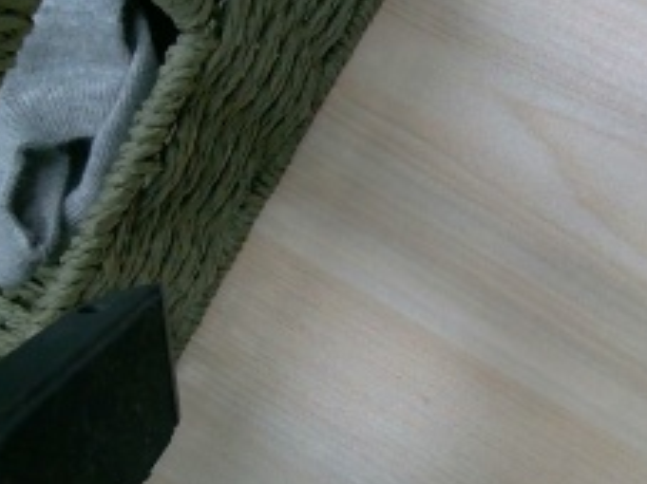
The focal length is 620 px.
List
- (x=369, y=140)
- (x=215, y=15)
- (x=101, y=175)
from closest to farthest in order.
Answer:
1. (x=215, y=15)
2. (x=101, y=175)
3. (x=369, y=140)

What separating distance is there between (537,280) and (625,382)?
0.04m

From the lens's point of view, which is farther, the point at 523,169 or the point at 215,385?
the point at 215,385

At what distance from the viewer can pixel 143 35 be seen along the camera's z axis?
0.534 feet

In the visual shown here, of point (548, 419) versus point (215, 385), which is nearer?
point (548, 419)

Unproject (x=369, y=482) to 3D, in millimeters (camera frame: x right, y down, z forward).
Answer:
(14, 71, 180)

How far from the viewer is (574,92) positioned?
0.17 meters

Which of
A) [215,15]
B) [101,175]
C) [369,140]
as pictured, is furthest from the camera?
[369,140]

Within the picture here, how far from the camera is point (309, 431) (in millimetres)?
187

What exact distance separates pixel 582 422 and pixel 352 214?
0.09 metres

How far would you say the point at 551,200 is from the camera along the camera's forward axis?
0.555 ft

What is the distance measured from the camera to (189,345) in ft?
0.66

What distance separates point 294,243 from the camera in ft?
0.63

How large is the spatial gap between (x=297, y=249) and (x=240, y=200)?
24 millimetres

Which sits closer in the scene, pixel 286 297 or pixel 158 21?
pixel 158 21

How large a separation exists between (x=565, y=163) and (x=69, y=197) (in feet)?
0.43

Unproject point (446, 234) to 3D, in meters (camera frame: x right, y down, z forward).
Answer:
(0.036, -0.002, 0.178)

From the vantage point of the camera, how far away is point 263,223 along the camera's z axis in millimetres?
196

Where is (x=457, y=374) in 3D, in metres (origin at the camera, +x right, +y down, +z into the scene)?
(0.039, 0.038, 0.174)

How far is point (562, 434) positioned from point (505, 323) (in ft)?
0.12

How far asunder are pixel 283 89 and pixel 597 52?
88 mm

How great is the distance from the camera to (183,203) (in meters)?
0.15

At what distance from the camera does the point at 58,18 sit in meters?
0.17
